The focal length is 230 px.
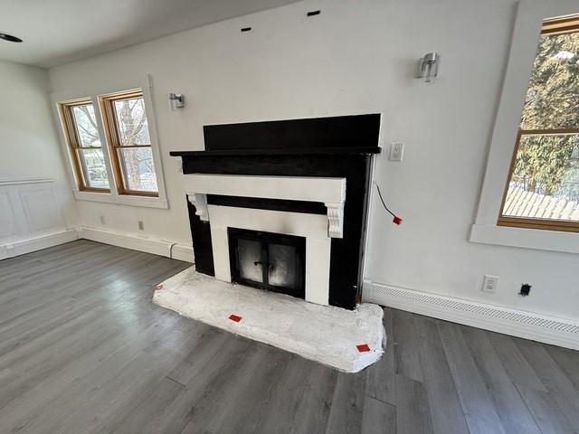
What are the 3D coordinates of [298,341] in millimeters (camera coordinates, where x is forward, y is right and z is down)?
(1616, 65, 857)

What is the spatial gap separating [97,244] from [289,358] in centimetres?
360

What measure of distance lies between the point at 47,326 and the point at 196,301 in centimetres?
111

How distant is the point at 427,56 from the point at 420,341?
1938 millimetres

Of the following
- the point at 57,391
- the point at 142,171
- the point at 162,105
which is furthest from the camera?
the point at 142,171

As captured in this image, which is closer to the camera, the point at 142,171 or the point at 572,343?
the point at 572,343

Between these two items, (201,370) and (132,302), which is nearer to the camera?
(201,370)

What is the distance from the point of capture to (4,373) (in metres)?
1.44

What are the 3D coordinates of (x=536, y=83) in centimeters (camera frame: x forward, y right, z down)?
(147, 155, -84)

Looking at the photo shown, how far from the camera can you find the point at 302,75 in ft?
6.33

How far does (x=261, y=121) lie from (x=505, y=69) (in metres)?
1.71

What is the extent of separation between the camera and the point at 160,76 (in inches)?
98.8

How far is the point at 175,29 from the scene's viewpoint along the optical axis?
2242 mm

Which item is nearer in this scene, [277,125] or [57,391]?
[57,391]

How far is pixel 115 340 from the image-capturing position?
1694 mm

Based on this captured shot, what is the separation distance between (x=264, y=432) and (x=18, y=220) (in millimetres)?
4240

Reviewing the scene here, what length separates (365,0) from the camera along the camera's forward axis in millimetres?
1656

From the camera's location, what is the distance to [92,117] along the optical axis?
3234mm

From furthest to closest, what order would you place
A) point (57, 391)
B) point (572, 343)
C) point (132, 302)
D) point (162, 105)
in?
point (162, 105), point (132, 302), point (572, 343), point (57, 391)

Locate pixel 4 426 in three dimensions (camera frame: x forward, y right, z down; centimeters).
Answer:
(116, -141, 103)

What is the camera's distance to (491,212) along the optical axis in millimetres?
1639

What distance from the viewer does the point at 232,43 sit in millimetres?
2105

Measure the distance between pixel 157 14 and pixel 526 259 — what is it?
3425 mm
